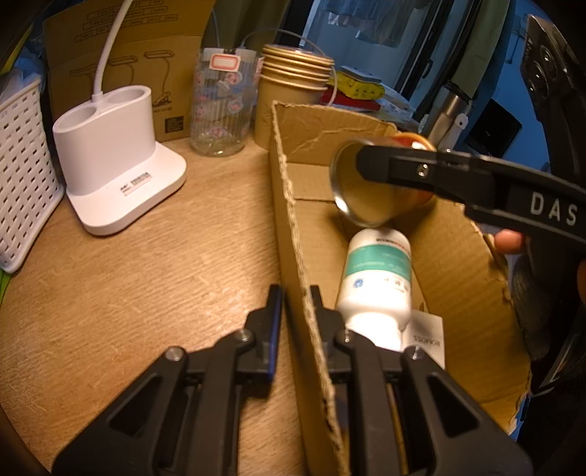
The 3D distance between the surface at 296,271 and the surface at 196,142 comes to 17.2 cm.
The surface at 203,204 lies at roughly 16.2 cm from the camera.
Straight-line distance, the surface at 266,331 to the surface at 203,204: 11.5 cm.
The camera's distance to the surface at 343,101 comes out to 36.1 cm.
